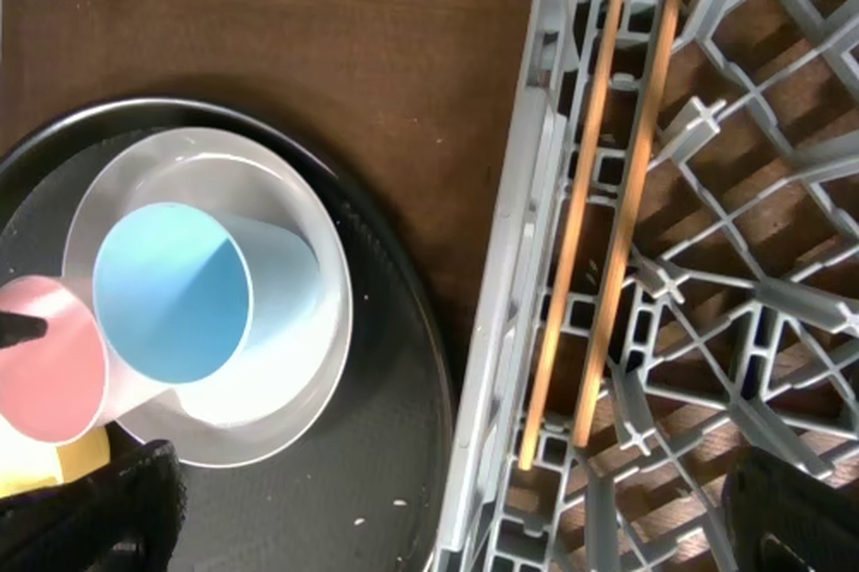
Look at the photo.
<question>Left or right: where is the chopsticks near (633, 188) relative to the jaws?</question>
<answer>right</answer>
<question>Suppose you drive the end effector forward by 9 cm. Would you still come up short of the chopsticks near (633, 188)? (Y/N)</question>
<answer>Y</answer>
